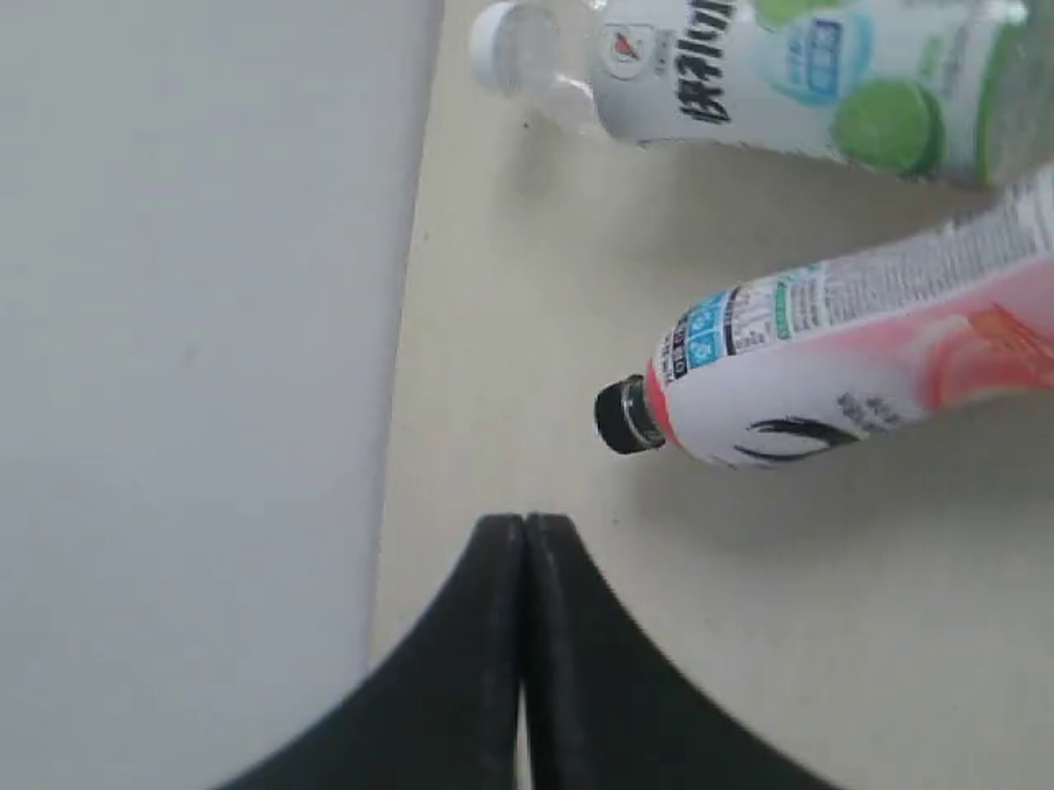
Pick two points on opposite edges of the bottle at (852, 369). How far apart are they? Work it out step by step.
Real size ≈ 5.8 cm
Endpoints: (813, 266), (877, 433)
Apparent size = √((877 - 813)² + (433 - 266)²) = 179 px
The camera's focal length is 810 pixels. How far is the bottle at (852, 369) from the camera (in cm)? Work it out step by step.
Distance = focal length × real size / apparent size = 810 × 5.8 / 179 = 26.2 cm
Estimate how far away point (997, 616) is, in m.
0.286
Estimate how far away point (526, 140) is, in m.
0.420
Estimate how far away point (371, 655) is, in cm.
54.3
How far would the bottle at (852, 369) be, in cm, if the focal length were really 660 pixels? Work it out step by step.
Distance = focal length × real size / apparent size = 660 × 5.8 / 179 = 21.4 cm
